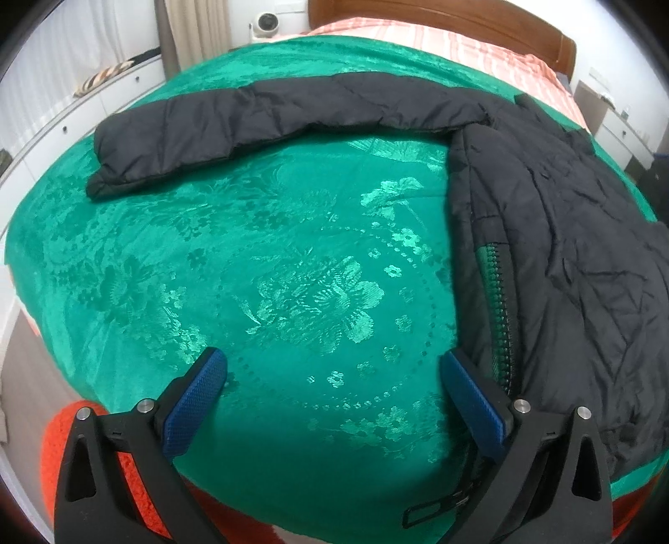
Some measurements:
sensor-to-point x=409, y=215 distance: 6.2 inches
lens-to-point x=456, y=417 distance: 3.8 inches
point x=428, y=309 camera range: 4.9 inches
point x=417, y=207 camera range: 6.3 inches
point x=231, y=73 rearward offset from point x=247, y=488: 11.2 inches
point x=535, y=300 camera depth: 3.4 inches
